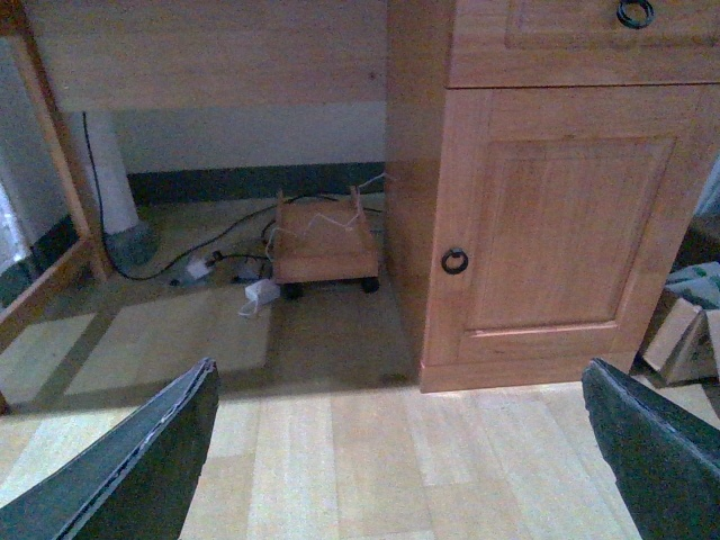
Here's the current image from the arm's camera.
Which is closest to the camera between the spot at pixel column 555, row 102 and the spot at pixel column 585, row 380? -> the spot at pixel column 585, row 380
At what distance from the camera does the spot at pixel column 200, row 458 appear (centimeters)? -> 9.1 centimetres
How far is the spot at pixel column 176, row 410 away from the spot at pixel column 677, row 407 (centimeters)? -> 9.2 centimetres
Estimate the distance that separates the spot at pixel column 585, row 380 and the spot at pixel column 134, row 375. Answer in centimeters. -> 96.1 centimetres
